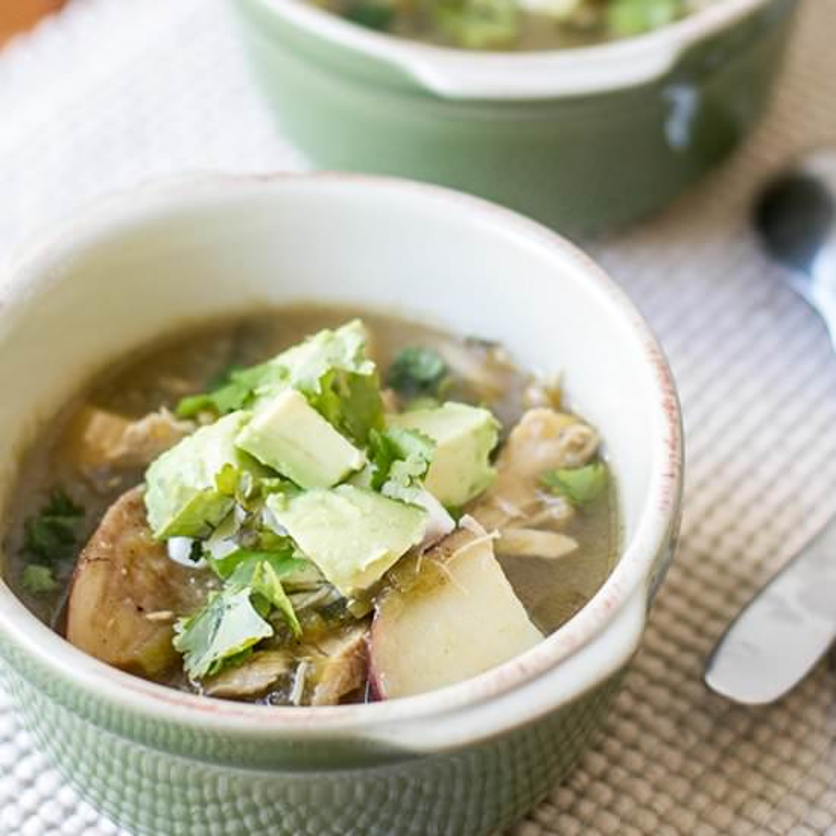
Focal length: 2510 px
I'd like to know the distance between the chopped avocado chunk seen at (350, 532) and the surface at (674, 274). Tell me briefly.
Close to 184 mm.
Tell me how far into the scene the sliced potato seen at (129, 593) sits, measured from the camera. Tell me briefly.
Roughly 449 mm.
Quick one: depth of the cilantro sprig seen at (50, 541)? Tell me briefly.
Around 469 mm.
